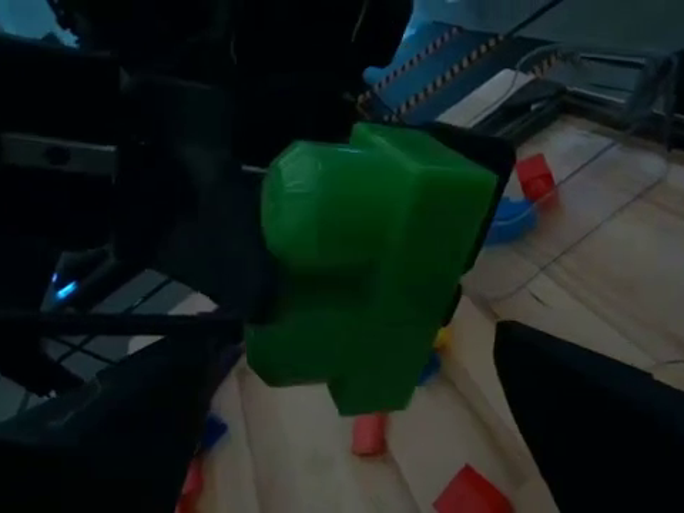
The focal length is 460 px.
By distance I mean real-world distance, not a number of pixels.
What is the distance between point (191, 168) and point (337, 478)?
14.50 inches

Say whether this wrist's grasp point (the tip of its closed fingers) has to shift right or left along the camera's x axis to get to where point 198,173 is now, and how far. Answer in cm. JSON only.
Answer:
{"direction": "left", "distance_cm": 3.9}

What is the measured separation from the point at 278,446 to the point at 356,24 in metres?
0.409

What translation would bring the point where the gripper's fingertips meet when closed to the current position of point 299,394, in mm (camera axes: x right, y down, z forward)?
(-50, 130, 387)

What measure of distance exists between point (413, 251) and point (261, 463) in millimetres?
433

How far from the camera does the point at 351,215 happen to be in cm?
8.8

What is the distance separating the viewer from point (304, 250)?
0.088 metres

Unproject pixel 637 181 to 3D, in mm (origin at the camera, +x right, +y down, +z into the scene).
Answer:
(288, -73, 465)

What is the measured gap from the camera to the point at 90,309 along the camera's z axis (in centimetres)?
89.2

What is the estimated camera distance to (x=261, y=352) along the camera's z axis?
101mm

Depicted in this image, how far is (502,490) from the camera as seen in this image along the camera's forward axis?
33.7cm

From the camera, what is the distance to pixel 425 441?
0.392 m

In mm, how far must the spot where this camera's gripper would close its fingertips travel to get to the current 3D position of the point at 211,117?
72

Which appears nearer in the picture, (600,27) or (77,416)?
(77,416)

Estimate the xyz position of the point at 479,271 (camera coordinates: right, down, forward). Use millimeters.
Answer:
(142, 16, 489)

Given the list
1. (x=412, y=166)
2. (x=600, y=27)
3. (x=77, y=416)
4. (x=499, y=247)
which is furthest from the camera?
(x=600, y=27)

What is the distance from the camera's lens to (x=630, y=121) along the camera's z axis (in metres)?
0.506

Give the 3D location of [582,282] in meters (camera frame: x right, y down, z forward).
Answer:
(0.212, 0.023, 0.420)

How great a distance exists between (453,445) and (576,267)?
197 millimetres

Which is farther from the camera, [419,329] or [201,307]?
[201,307]

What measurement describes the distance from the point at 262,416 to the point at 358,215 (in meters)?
0.462

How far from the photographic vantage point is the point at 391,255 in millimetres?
93

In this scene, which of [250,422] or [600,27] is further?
[600,27]

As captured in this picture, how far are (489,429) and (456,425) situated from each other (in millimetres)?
27

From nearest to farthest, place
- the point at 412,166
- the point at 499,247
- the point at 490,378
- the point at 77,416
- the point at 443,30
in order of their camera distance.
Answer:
the point at 77,416
the point at 412,166
the point at 490,378
the point at 499,247
the point at 443,30

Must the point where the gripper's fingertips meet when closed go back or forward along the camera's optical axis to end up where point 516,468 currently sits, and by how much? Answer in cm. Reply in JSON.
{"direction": "forward", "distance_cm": 23.3}

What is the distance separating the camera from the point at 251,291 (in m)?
0.092
